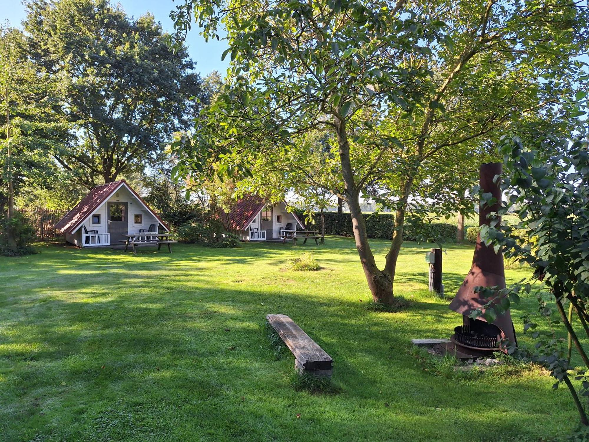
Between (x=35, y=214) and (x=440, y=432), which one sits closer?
(x=440, y=432)

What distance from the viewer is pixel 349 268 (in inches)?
545

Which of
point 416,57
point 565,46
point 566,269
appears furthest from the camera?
point 416,57

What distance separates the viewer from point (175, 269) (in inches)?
512

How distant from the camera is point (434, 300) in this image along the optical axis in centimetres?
901

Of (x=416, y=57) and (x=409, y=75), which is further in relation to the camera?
(x=416, y=57)

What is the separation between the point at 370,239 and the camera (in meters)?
30.6

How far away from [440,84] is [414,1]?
1838 mm

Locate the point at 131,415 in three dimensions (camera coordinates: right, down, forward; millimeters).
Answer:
(-1598, 1904, 3506)

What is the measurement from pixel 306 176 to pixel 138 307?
189 inches

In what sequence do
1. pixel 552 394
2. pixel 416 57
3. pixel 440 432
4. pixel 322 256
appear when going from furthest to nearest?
1. pixel 322 256
2. pixel 416 57
3. pixel 552 394
4. pixel 440 432

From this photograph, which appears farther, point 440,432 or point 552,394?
point 552,394

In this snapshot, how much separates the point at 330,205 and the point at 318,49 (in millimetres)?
5957

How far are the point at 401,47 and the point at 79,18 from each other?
26.5 meters

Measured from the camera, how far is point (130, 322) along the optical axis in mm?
6551

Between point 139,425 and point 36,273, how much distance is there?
10623mm

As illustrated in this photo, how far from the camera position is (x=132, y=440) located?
123 inches

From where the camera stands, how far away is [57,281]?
10203 mm

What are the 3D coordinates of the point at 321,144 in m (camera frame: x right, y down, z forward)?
(2.33, -6.64, 31.02)

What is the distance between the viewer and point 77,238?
1978 cm

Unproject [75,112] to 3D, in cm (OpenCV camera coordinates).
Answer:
(-1326, -659, 2169)

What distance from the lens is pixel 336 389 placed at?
4.29 metres

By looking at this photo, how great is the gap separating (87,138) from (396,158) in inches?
979
